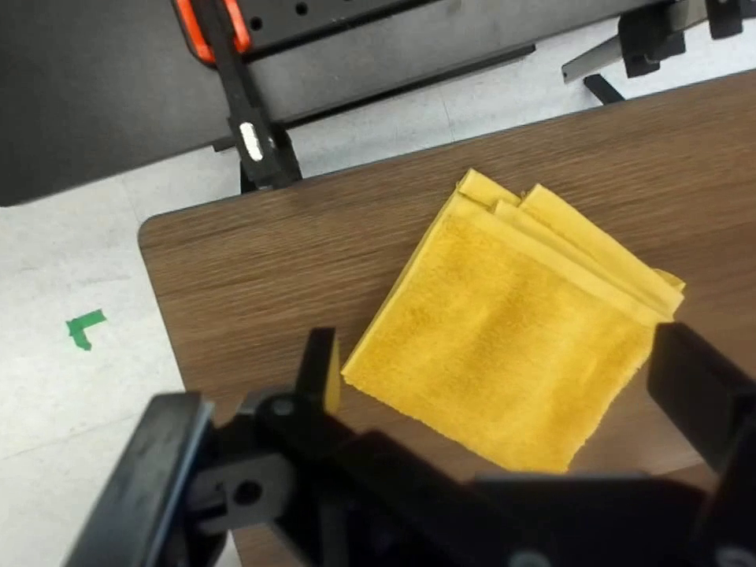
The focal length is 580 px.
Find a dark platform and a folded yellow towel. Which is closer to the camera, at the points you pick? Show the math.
Dark platform: at (76, 95), depth: about 32.5 cm
Folded yellow towel: at (502, 314), depth: about 42.1 cm
Compare the depths: 32.5 < 42.1
Closer: dark platform
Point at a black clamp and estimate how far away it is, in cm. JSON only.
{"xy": [253, 142], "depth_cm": 29.2}
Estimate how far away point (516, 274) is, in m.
0.416
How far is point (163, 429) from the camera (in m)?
0.100
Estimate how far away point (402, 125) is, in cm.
112.1
